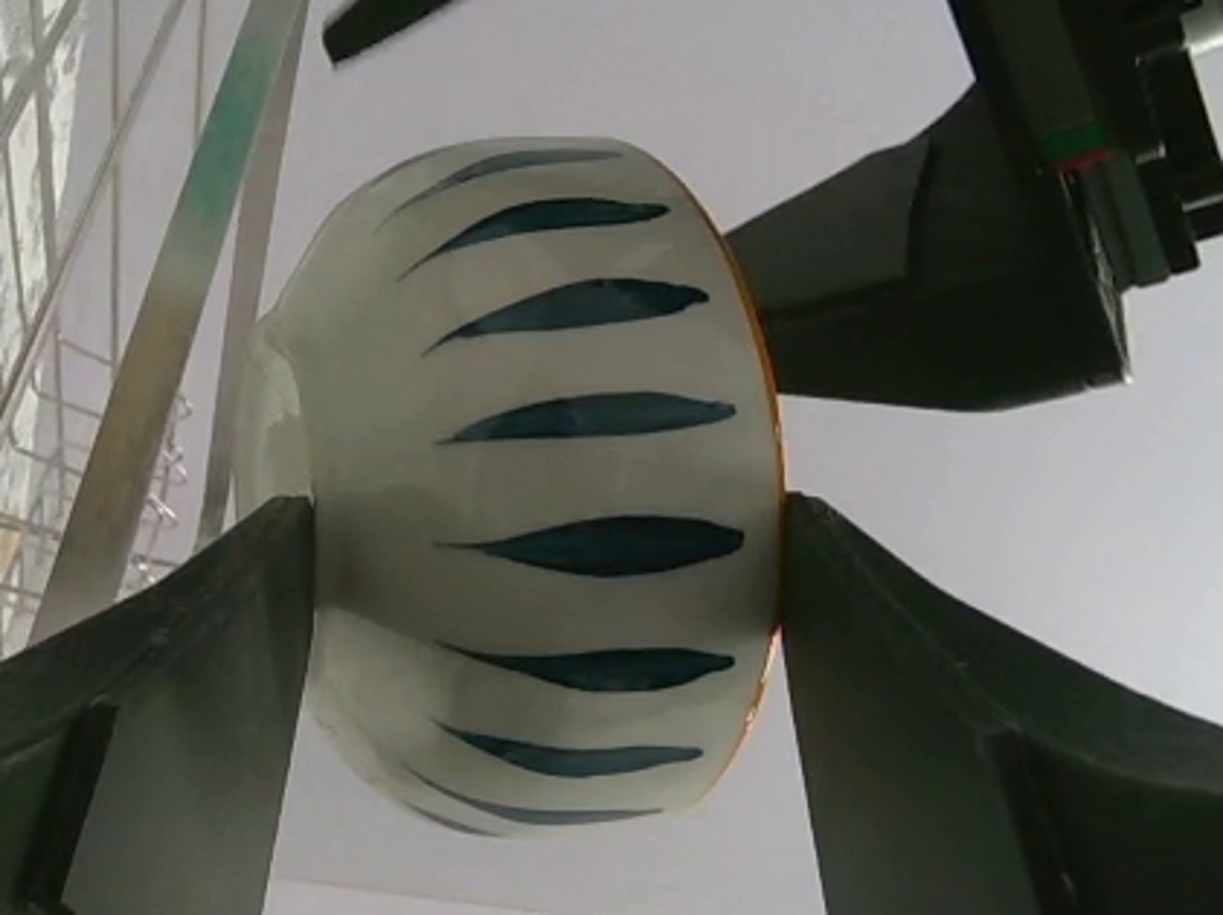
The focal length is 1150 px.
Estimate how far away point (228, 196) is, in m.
0.29
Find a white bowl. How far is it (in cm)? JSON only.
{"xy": [509, 373], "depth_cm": 13.8}
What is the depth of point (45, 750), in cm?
7.0
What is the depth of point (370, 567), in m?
0.14
